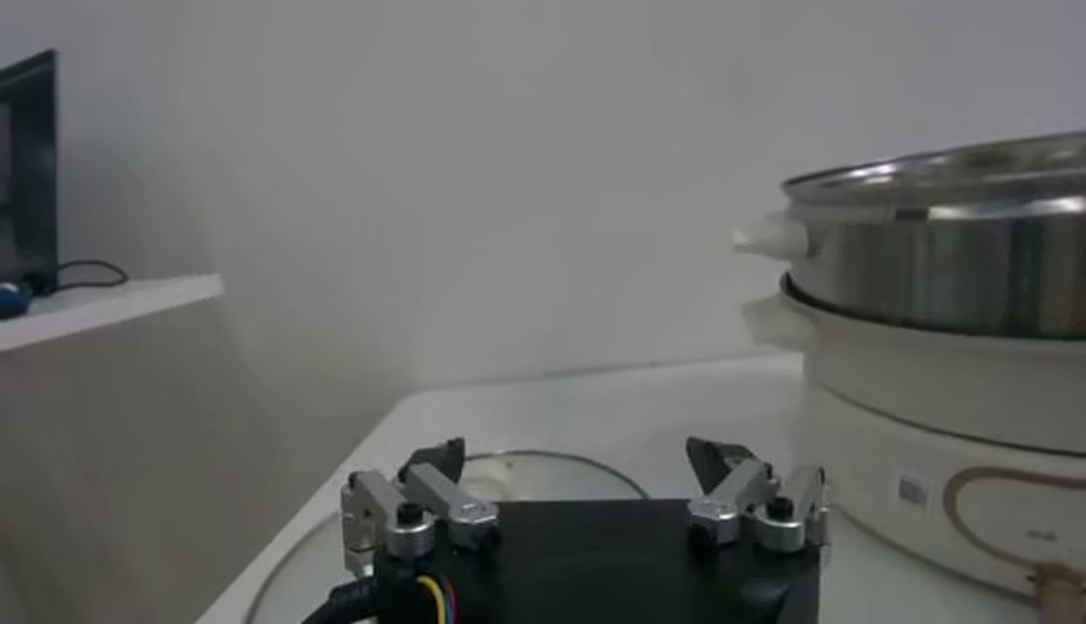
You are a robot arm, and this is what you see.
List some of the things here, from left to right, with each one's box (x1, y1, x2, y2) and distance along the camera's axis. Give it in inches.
black monitor: [0, 51, 58, 293], 24.1 in
blue computer mouse: [0, 283, 34, 320], 15.4 in
white electric cooker: [733, 132, 1086, 595], 10.4 in
stainless steel steamer pot: [735, 132, 1086, 339], 9.5 in

